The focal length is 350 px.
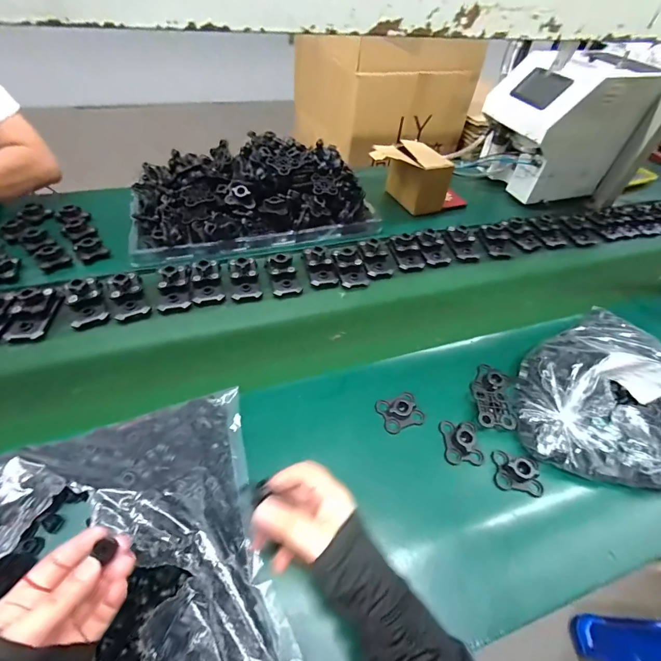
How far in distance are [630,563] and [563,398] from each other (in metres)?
0.191

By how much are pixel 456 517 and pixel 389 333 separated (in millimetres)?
290

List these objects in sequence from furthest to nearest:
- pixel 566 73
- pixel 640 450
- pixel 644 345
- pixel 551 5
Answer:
pixel 566 73 > pixel 644 345 > pixel 640 450 > pixel 551 5

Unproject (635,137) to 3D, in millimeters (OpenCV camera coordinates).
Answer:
(703, -444, 812)

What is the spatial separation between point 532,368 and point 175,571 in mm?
514

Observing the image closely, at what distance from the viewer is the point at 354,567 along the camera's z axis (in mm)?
275

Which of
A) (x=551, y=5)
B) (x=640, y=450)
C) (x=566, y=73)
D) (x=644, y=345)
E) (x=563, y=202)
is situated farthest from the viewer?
(x=563, y=202)

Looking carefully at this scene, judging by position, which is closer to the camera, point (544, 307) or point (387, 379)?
point (387, 379)

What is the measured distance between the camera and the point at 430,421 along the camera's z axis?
0.535 metres

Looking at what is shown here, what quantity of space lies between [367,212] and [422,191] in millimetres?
130

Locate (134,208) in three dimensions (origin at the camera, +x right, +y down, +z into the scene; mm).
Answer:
(-394, -245, 710)

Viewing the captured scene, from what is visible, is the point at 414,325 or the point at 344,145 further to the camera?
the point at 344,145

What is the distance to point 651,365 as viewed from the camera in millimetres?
447

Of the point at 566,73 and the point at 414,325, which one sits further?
the point at 566,73

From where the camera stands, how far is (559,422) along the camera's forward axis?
1.512 ft

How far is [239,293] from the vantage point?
62.4cm

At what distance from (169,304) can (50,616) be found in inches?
16.98

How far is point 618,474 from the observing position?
442 mm

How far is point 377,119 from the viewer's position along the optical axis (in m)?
0.975

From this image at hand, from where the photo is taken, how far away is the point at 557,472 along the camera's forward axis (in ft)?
1.545

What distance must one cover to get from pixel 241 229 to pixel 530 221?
648 mm

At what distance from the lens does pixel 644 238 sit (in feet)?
2.744

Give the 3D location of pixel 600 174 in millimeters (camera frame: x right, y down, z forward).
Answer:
(671, -387, 876)
